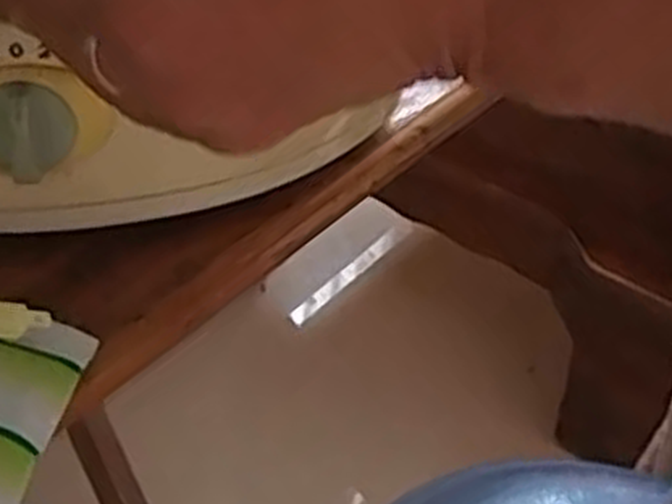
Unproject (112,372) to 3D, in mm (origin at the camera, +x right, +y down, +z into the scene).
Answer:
(-68, 37, 299)

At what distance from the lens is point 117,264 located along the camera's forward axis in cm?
32.7

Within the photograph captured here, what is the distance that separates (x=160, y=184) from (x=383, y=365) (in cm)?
79.2

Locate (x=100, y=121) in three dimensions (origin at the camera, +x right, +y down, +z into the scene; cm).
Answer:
(-7.3, -4.1, 30.4)

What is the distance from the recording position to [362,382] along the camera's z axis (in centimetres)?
109.0

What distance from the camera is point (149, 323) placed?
0.31 m

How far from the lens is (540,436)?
1.08 m

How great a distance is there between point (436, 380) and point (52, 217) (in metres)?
0.82

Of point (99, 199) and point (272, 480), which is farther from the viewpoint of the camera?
point (272, 480)

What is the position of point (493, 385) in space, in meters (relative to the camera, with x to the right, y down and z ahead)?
(0.164, 0.143, 1.099)

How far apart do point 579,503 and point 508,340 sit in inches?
25.81

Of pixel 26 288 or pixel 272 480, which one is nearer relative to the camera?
pixel 26 288

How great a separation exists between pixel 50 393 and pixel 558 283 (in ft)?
2.47

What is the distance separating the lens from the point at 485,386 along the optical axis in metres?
1.10

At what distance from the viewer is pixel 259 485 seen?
1.04 metres

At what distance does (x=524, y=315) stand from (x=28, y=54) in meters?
0.89

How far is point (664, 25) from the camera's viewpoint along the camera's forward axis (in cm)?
18.3

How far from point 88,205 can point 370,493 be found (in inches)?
30.90

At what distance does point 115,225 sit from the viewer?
0.33m

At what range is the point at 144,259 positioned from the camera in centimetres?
33.0
